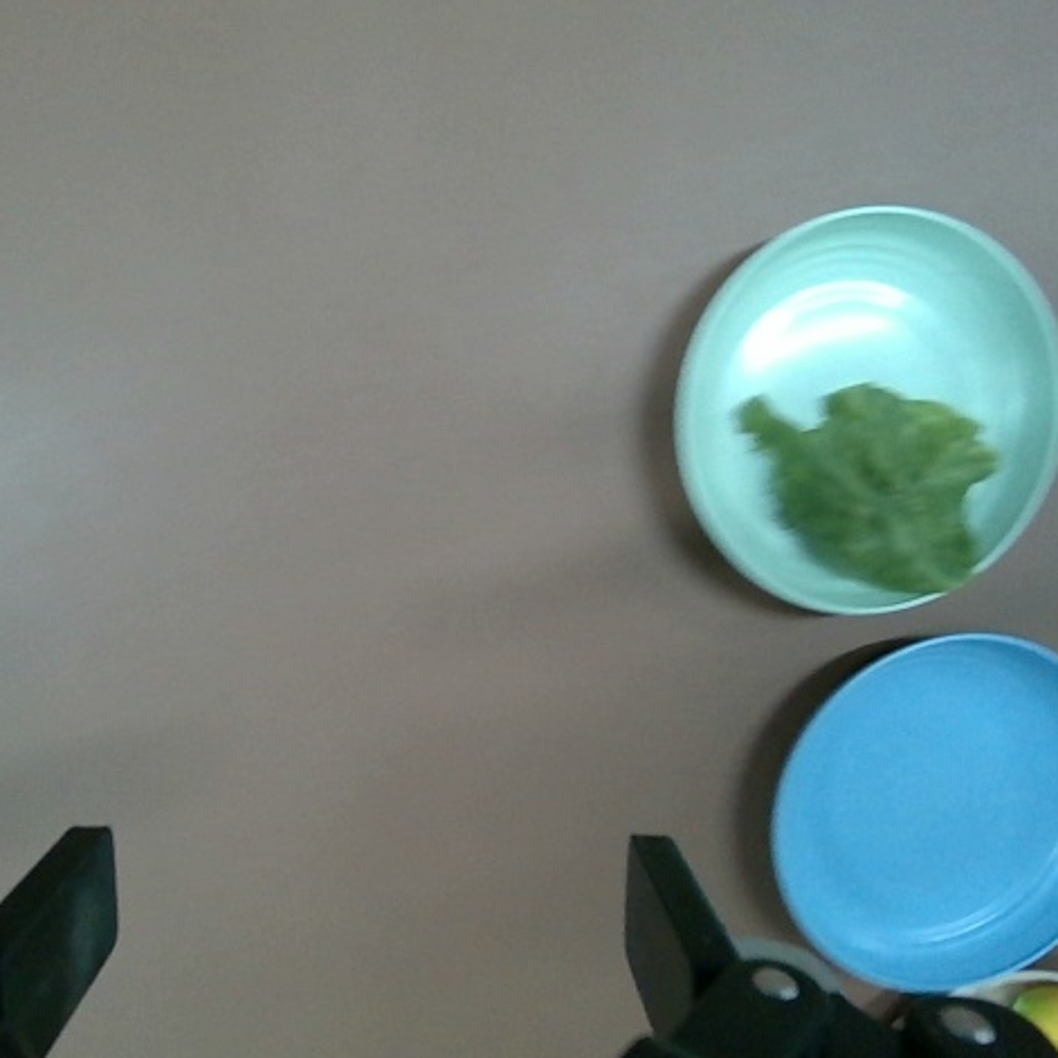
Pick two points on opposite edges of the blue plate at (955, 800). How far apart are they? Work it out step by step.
Real size ≈ 18.5 cm
Opposite edges: (903, 650), (1001, 974)
Size in the image = sqrt((1001 - 903)^2 + (974 - 650)^2) = 338 px
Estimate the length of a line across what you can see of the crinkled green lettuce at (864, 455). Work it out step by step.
Real size ≈ 9.7 cm
Opposite edges: (840, 572), (879, 388)
Size in the image = sqrt((879 - 840)^2 + (572 - 388)^2) = 188 px
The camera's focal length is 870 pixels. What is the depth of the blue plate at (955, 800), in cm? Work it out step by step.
Distance from the camera = focal length * real size / size in the image = 870 * 18.5 / 338 = 47.6 cm
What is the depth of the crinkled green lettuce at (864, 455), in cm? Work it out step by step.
Distance from the camera = focal length * real size / size in the image = 870 * 9.7 / 188 = 44.9 cm
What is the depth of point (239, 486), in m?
0.427
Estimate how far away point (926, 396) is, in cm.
44.8
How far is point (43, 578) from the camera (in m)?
0.425
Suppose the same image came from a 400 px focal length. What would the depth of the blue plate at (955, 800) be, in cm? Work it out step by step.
Distance from the camera = focal length * real size / size in the image = 400 * 18.5 / 338 = 21.9 cm
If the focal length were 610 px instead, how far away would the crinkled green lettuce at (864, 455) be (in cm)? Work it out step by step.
Distance from the camera = focal length * real size / size in the image = 610 * 9.7 / 188 = 31.5 cm
